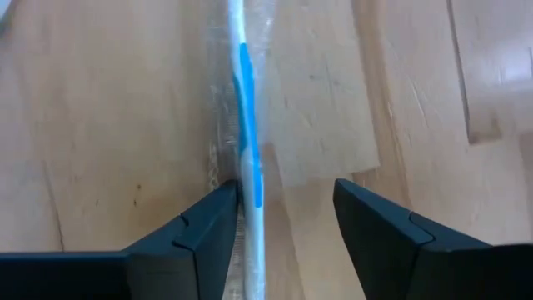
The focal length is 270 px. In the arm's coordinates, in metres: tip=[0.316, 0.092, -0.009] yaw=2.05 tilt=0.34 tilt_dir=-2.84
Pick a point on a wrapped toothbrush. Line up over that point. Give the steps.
Wrapped toothbrush: at (247, 158)
Going straight down, the gripper lands at: (290, 192)
Offset right in the picture ≈ -0.017 m
Offset up in the picture ≈ 0.015 m
Picture right, in the arm's axes = (cos(yaw), sin(yaw)) = (cos(2.05), sin(2.05)) = (-0.461, 0.887)
Picture up, in the arm's axes = (-sin(yaw), cos(yaw)) = (-0.887, -0.461)
Move = offset right · picture right + offset up · picture up = -0.017 · (-0.461, 0.887) + 0.015 · (-0.887, -0.461) = (-0.005, -0.022) m
New position = tip + move = (0.316, 0.092) + (-0.005, -0.022) = (0.311, 0.070) m
Length of the move = √((-0.005)² + (-0.022)²) = 0.023 m
Lined up before moving (within 0.02 m)? 0.023 ≥ 0.02, so no
